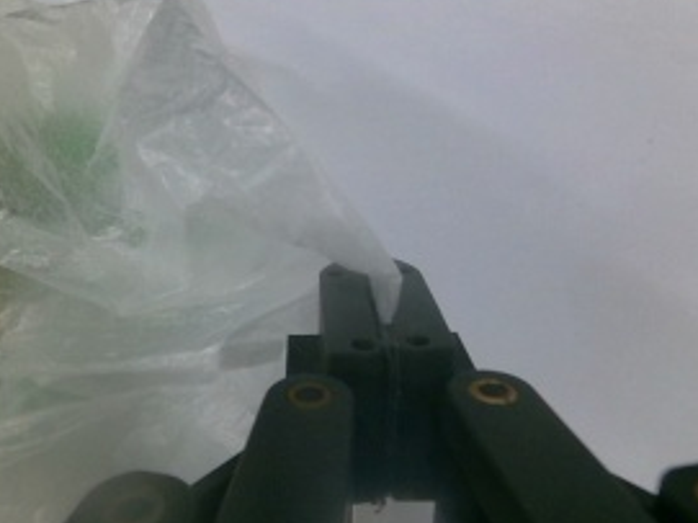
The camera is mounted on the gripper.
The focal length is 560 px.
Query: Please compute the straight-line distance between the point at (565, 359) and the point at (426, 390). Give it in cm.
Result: 9.5 centimetres.
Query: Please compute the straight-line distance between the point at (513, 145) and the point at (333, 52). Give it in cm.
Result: 7.4 centimetres.
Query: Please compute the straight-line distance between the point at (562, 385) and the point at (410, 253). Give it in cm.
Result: 5.8 centimetres.
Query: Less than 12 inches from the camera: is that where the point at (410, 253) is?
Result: Yes.
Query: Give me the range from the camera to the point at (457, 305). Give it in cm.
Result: 17.0 centimetres.
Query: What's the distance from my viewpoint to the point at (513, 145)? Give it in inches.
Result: 7.4 inches.
